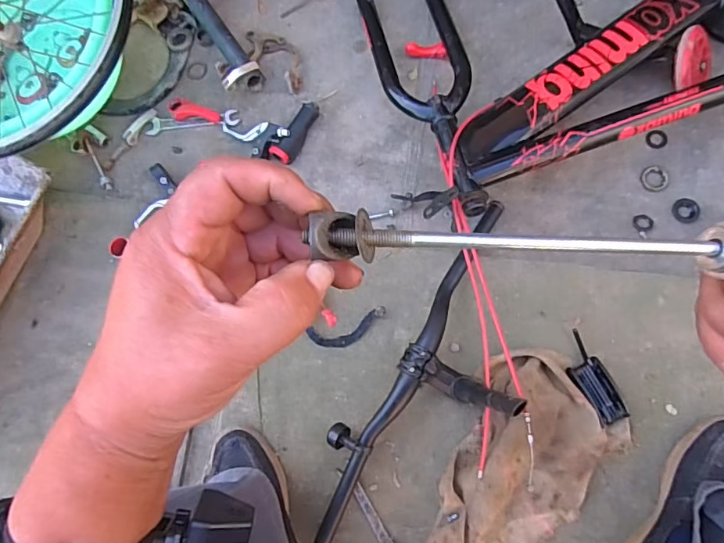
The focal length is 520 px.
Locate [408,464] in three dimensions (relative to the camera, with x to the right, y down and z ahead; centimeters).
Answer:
(6.4, 26.7, 71.1)

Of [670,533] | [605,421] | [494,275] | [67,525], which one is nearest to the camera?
[67,525]

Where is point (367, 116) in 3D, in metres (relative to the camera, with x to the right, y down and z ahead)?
(0.008, -0.244, 0.813)

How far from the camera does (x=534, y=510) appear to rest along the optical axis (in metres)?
0.67

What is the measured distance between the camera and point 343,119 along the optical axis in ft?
2.68

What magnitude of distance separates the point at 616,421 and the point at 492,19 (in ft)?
2.07

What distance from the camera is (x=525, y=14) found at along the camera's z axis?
0.83 metres

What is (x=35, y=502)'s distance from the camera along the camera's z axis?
20.9 cm

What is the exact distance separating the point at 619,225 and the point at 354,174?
1.304ft

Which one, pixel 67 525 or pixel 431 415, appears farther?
pixel 431 415

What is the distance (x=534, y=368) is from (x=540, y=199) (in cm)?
25.2

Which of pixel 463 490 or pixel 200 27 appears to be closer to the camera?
pixel 463 490

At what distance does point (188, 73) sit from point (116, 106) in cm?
12.6

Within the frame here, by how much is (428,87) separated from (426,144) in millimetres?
97

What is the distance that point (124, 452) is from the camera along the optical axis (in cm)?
21.6

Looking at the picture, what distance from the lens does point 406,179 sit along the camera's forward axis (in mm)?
793

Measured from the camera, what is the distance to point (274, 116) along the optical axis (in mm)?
819

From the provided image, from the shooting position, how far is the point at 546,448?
67.2 centimetres

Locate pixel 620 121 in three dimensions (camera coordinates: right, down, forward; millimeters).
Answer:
(340, -197, 679)

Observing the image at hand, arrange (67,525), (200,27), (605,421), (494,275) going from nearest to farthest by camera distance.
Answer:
1. (67,525)
2. (605,421)
3. (494,275)
4. (200,27)

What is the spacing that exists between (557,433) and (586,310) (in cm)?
17.9

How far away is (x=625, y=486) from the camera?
66.5 cm

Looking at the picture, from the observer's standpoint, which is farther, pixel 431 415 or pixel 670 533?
pixel 431 415
